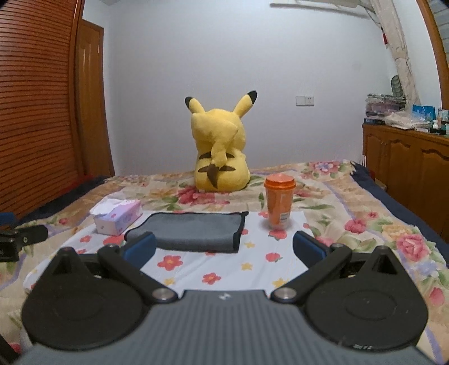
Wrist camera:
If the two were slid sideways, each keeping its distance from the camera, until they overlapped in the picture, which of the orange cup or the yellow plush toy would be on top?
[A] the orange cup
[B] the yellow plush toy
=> A
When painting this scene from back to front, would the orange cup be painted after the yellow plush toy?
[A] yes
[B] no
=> A
